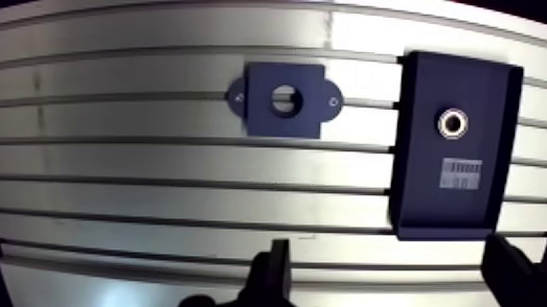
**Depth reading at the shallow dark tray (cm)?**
45.4

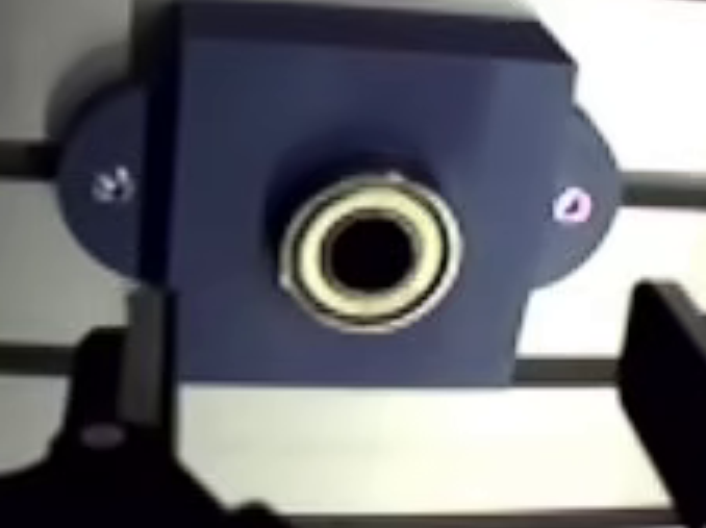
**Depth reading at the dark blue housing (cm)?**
21.8

